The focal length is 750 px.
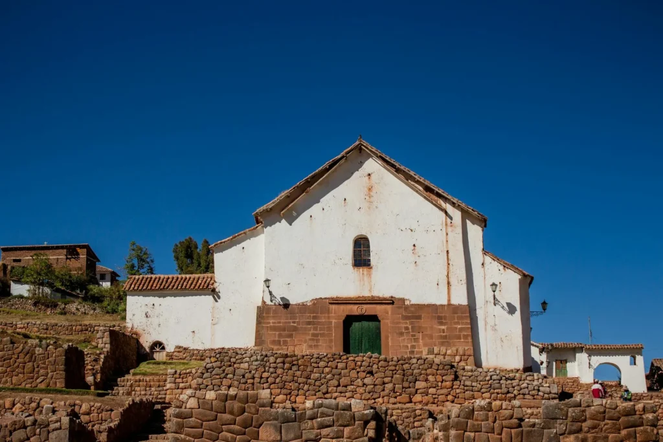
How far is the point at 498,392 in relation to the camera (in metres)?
21.8

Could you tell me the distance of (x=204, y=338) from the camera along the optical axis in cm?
2606

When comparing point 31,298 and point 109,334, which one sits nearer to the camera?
point 109,334

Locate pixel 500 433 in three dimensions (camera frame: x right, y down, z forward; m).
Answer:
(2.27, 2.85, 10.00)

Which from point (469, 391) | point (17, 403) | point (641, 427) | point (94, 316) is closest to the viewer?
point (641, 427)

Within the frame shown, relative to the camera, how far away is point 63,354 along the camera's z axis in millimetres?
21391

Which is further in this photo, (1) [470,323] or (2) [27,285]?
(2) [27,285]

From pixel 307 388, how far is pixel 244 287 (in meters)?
5.67

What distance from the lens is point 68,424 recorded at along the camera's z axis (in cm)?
1625

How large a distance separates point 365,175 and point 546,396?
9610 mm

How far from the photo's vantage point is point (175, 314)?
26422 mm

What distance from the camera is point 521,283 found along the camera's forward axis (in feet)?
82.4

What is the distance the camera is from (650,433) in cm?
989

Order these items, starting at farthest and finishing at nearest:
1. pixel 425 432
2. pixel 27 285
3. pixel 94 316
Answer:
1. pixel 27 285
2. pixel 94 316
3. pixel 425 432

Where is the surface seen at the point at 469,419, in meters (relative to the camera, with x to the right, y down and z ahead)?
(1.88, 2.70, 10.15)

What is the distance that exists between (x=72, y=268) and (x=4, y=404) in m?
33.0

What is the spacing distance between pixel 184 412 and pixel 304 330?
1463 cm

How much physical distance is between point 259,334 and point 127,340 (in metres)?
4.56

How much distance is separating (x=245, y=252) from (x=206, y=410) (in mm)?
16229

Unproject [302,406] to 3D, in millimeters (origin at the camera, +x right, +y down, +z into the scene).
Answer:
(-442, 2851, 11430)

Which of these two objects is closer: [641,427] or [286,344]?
[641,427]

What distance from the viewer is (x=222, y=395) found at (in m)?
10.5

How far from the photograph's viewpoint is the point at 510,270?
82.2 ft
